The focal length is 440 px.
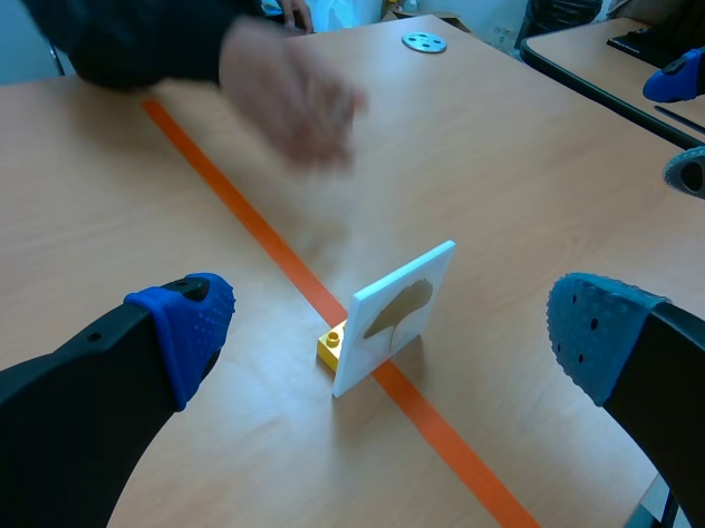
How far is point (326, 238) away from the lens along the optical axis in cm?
38.7

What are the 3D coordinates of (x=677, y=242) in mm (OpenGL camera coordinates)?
(339, 23, -449)

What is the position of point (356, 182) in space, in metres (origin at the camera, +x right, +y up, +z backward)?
(0.004, 0.082, -0.443)

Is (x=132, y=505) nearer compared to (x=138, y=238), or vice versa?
(x=132, y=505)

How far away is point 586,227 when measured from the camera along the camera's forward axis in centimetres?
44.5

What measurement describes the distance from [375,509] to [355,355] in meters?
0.090

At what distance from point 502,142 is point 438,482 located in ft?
1.330

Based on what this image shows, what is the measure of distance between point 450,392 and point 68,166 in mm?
388

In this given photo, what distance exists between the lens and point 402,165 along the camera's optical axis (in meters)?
0.471

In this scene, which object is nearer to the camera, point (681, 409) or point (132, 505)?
point (681, 409)

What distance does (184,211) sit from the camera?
0.386 meters

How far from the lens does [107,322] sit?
0.083 meters

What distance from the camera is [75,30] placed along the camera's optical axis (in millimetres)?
389

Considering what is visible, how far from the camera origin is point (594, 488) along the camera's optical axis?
0.276 meters

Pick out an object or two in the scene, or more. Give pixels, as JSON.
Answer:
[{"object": "yellow brick", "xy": [331, 349]}]

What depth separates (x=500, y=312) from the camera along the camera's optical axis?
0.360 m

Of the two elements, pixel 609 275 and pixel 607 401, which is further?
pixel 609 275

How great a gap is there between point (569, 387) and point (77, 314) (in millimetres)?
361
